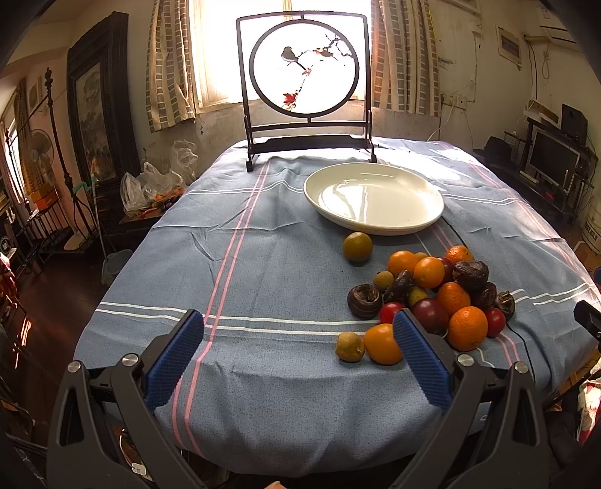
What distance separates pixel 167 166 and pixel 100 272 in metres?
1.002

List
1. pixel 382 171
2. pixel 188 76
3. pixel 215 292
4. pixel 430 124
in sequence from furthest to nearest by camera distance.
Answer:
pixel 430 124 → pixel 188 76 → pixel 382 171 → pixel 215 292

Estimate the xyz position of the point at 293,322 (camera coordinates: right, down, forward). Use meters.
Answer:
(-0.005, 0.078, 0.230)

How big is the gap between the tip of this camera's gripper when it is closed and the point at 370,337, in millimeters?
91

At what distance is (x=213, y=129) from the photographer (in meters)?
1.224

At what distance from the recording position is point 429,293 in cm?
22.4

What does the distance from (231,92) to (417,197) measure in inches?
50.70

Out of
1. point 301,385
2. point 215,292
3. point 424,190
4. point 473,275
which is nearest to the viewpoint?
point 301,385

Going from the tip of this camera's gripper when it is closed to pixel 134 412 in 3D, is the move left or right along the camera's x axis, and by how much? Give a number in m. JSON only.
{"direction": "left", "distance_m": 0.045}

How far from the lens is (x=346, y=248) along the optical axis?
28.3cm

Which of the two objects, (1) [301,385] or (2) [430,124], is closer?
(1) [301,385]

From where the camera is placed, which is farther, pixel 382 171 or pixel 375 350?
pixel 382 171

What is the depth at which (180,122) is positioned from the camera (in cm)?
98.6

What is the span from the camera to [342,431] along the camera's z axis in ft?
0.417

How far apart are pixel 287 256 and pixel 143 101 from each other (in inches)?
61.85

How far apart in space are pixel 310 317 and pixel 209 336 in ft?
0.360

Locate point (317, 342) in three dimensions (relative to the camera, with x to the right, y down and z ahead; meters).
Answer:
(0.019, 0.092, 0.209)

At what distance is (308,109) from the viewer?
0.558m

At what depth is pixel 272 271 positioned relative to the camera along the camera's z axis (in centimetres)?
29.0

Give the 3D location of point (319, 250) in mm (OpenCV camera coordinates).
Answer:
(29, 5, 308)

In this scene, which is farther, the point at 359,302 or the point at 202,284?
the point at 202,284

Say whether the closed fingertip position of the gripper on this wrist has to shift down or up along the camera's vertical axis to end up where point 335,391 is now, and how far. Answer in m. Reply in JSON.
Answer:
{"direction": "down", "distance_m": 0.079}

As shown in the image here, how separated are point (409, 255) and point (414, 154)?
58.5cm

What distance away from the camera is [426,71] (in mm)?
806

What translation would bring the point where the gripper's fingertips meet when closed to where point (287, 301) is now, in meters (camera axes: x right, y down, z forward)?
(-0.011, 0.026, 0.121)

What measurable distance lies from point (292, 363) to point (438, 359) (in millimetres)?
147

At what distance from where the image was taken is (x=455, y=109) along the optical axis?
1009 mm
